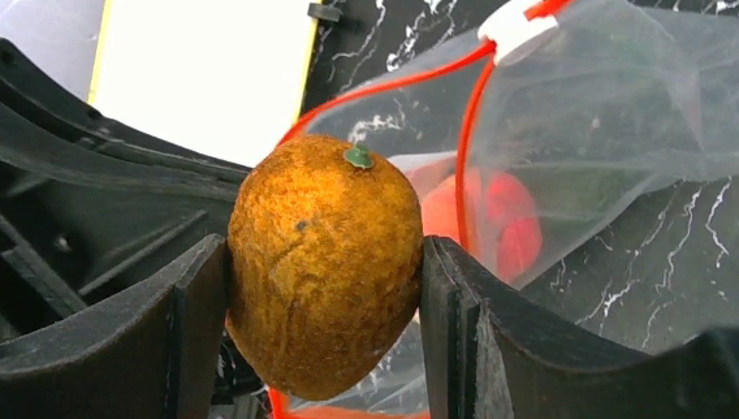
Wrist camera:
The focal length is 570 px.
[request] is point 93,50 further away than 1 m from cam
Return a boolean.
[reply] false
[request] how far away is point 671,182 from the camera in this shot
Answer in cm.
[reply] 37.1 cm or so.
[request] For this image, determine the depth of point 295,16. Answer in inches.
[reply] Somewhere near 20.7 in.
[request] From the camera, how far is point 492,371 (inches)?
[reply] The camera is 3.2 in from point 492,371.
